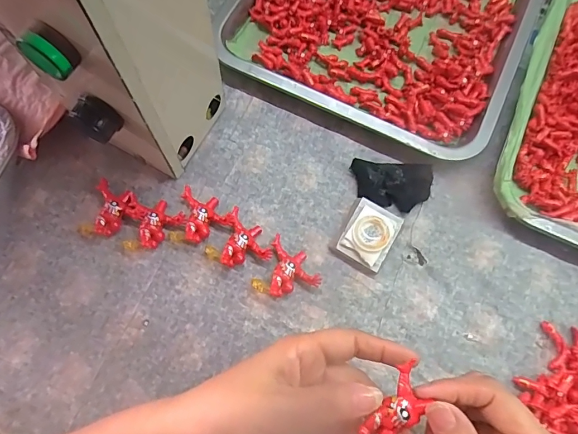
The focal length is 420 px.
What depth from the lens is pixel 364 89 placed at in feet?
1.250

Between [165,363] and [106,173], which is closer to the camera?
[165,363]

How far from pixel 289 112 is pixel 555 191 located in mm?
231

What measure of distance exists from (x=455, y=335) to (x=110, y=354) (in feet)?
0.856

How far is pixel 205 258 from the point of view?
33.5 centimetres

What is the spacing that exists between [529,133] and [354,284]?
0.200m

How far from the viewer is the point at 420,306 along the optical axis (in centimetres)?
33.0

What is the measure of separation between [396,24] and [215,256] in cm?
27.6

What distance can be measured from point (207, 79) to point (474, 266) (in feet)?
0.838

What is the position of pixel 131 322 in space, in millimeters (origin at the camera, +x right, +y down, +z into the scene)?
(-120, 80, 317)

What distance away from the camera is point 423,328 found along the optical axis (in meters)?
0.326

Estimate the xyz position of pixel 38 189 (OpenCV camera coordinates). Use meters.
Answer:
(-0.208, -0.023, 0.345)

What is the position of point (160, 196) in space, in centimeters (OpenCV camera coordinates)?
(-10.8, -1.7, 35.0)

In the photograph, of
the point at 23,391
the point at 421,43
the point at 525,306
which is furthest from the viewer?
the point at 421,43

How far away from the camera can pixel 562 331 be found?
32.8cm

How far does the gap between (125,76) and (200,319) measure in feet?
0.600

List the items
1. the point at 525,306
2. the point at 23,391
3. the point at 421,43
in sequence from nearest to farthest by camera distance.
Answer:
the point at 23,391 < the point at 525,306 < the point at 421,43

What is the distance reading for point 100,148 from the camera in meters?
0.356

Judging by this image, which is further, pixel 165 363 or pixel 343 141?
pixel 343 141

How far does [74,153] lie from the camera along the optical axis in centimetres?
35.7

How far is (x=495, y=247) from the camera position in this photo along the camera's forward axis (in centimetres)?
34.6

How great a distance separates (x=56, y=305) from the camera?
31.8 cm

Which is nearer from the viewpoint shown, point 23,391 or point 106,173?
point 23,391
